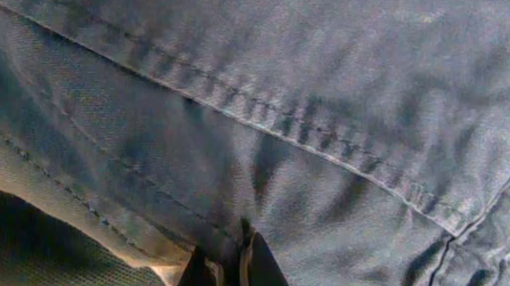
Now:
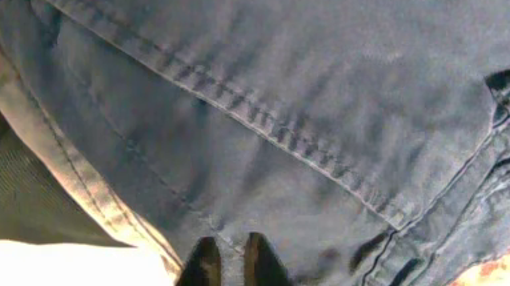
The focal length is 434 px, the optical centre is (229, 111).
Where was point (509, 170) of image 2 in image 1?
out of view
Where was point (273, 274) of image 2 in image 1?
on the gripper
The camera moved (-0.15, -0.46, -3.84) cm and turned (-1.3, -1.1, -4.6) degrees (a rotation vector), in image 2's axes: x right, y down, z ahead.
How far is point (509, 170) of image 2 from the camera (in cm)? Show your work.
In image 1: out of view, so can't triangulate
Estimated depth ≈ 15.5 cm
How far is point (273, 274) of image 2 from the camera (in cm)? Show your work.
In image 1: it moves with the camera, so can't triangulate
Estimated depth ≈ 7.6 cm
